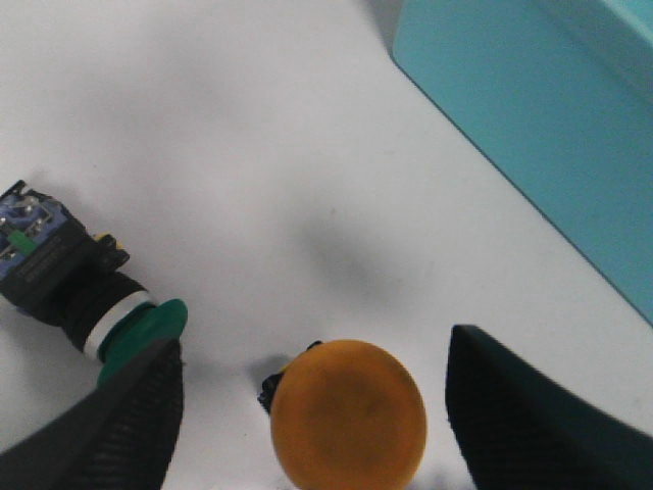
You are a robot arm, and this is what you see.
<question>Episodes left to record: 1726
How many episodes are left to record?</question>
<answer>1726 episodes</answer>
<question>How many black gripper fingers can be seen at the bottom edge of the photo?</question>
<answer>There are two black gripper fingers.</answer>
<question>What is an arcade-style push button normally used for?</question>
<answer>It is normally pressed by hand to send a signal to a machine or game.</answer>
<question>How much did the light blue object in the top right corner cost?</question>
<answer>The photo can't show what it cost, so I can't tell.</answer>
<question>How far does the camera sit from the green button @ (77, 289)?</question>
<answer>18.0 cm.</answer>
